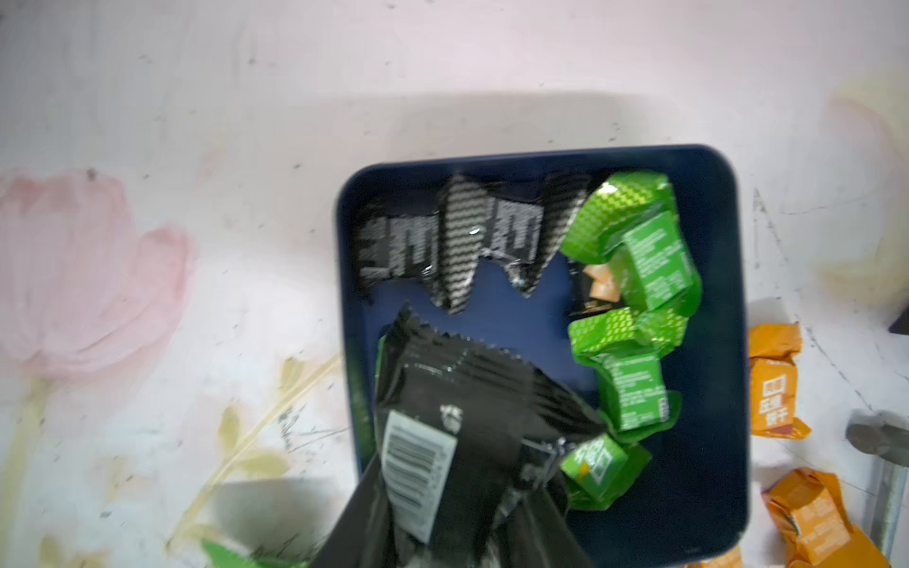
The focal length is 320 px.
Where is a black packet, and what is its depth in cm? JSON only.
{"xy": [477, 424], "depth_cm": 6.4}
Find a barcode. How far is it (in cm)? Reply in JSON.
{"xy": [418, 448], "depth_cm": 6.8}
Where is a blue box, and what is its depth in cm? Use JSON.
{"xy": [680, 517], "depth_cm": 17.2}
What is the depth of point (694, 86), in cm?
20.5
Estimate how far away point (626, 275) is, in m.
0.173
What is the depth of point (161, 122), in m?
0.176
